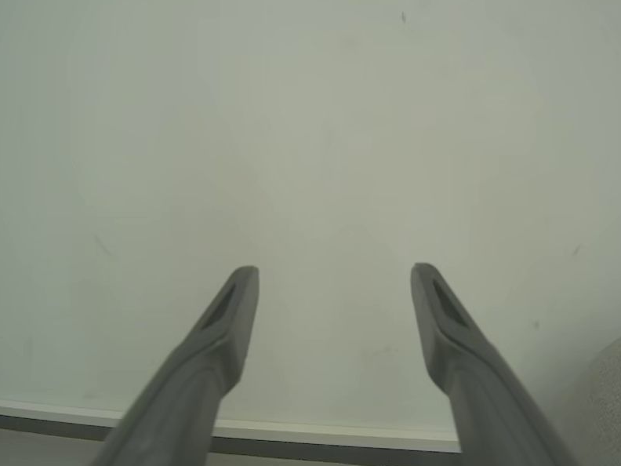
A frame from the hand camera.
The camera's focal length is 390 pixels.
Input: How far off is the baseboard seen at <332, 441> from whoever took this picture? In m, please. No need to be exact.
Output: 0.55 meters
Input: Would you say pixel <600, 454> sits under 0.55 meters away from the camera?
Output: yes
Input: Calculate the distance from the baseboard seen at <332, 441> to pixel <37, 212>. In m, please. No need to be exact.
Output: 0.51 meters
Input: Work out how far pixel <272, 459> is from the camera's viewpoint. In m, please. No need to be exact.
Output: 0.60 meters
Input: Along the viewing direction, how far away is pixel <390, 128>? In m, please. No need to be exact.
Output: 0.38 meters
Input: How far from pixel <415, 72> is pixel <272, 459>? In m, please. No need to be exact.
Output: 0.58 meters
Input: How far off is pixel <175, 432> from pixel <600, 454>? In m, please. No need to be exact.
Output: 0.33 meters
